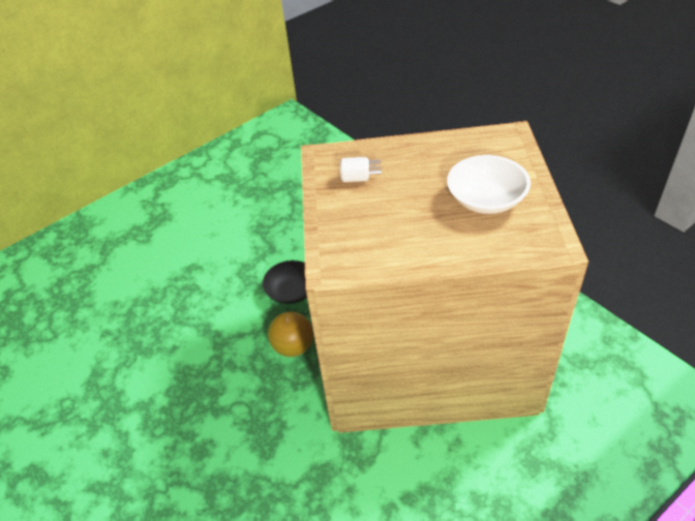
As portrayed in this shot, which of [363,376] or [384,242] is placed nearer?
[384,242]

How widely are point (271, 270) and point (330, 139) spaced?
412mm

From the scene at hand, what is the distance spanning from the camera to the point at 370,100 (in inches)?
113.07

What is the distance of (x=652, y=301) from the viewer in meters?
2.038

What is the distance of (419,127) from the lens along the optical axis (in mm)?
2715

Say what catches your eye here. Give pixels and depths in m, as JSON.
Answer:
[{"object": "charger", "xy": [358, 169], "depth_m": 0.815}, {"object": "bowl", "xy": [285, 282], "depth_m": 1.153}]

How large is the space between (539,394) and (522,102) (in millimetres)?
2100

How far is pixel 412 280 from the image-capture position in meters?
0.719

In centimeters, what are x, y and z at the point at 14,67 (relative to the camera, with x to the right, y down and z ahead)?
(-57.0, -33.1, 110.0)

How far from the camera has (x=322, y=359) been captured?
2.694 ft

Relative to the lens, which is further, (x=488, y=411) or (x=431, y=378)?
(x=488, y=411)

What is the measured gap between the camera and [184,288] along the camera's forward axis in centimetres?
116.5

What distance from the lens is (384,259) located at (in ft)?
2.435

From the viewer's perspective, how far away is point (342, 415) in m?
0.918

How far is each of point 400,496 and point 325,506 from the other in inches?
4.03

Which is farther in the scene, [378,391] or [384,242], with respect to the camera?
[378,391]

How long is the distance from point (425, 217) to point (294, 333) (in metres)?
0.326

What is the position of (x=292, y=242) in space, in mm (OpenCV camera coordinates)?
(-104, -34, 1225)
